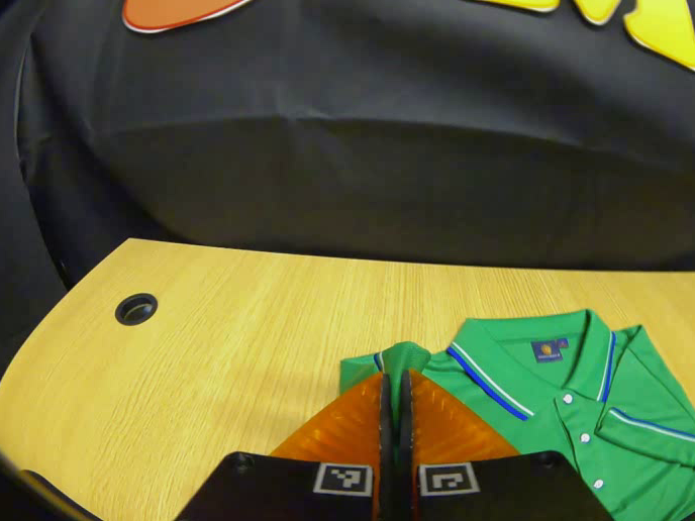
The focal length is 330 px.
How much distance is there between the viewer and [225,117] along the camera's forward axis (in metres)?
0.288

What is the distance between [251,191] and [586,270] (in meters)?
0.419

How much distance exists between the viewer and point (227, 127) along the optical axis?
11.57 inches

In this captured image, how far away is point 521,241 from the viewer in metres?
0.320

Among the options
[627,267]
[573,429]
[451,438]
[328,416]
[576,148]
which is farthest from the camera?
[627,267]

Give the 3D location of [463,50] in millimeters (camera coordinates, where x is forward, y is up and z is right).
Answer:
(214, 210, 93)

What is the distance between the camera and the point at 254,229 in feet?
1.211

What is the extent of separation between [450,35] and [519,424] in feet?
1.188

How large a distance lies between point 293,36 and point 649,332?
1.627ft

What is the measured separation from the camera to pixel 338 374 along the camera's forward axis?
23.0cm

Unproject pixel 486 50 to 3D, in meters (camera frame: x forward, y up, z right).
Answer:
(0.209, 0.211, 0.114)

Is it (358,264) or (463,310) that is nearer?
(463,310)

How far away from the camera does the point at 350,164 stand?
29.9 cm

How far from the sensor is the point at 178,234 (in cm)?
39.9

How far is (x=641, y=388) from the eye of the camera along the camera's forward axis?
0.167 meters

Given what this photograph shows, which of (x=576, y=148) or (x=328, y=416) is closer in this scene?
(x=328, y=416)

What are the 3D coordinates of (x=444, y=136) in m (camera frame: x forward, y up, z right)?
(0.264, 0.128, 0.085)

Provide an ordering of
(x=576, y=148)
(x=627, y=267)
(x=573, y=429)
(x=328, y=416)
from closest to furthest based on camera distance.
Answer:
(x=328, y=416)
(x=573, y=429)
(x=576, y=148)
(x=627, y=267)

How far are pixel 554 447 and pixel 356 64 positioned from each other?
1.256ft

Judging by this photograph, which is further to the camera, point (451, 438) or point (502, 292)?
point (502, 292)

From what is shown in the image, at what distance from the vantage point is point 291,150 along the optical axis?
0.300 metres

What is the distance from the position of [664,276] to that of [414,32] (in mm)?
478

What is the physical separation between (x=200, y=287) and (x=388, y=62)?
0.310 m
